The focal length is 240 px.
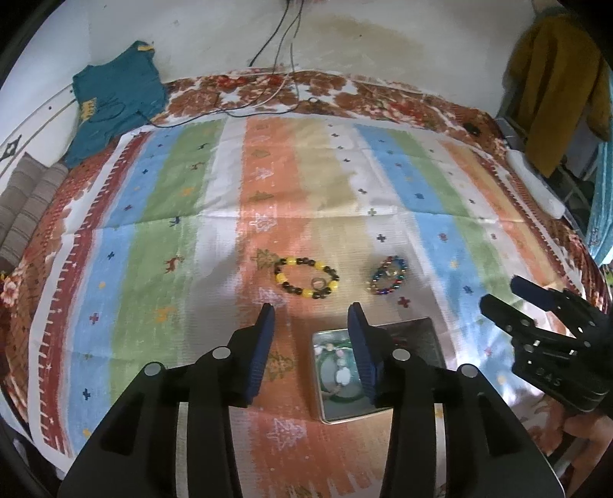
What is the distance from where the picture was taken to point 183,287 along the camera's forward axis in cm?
28.3

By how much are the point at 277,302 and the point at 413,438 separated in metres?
0.262

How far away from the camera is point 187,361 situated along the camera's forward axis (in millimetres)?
227

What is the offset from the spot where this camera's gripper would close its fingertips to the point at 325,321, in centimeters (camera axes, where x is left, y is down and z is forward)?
(-2.0, 5.4, 16.1)

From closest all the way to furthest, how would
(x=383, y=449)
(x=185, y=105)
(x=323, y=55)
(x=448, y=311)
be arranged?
(x=383, y=449) → (x=448, y=311) → (x=185, y=105) → (x=323, y=55)

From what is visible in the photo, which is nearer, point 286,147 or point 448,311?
point 448,311

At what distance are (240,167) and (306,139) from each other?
0.640 ft

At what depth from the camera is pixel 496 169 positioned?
2.305ft

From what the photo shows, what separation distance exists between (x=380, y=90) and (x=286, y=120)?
50.9 centimetres

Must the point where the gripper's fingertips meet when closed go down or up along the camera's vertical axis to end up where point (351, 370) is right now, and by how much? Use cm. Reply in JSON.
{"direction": "down", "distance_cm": 10.5}

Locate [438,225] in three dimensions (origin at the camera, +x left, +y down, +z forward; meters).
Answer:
(-0.259, -0.055, 0.426)

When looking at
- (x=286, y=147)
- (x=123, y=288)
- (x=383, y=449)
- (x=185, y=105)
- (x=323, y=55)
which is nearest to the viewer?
(x=383, y=449)

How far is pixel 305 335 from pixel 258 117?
0.594m

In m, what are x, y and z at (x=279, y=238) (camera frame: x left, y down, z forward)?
(0.048, -0.022, 0.358)

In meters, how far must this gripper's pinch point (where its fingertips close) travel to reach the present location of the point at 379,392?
0.069

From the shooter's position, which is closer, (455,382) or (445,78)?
(455,382)

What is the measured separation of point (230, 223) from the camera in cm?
35.7

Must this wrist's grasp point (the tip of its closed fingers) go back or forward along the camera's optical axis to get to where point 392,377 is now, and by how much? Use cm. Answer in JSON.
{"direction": "back", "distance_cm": 6.0}

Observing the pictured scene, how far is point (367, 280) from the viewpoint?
0.337 m

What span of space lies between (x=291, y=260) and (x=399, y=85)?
1.015 m

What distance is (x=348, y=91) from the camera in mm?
752

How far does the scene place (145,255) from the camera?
301 millimetres

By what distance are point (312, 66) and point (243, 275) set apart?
0.939 metres

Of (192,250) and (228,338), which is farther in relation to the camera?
(192,250)

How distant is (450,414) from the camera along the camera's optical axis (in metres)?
0.053

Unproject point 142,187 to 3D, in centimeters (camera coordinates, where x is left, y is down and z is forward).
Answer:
(35.0, -13.7, 38.6)

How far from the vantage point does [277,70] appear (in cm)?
75.1
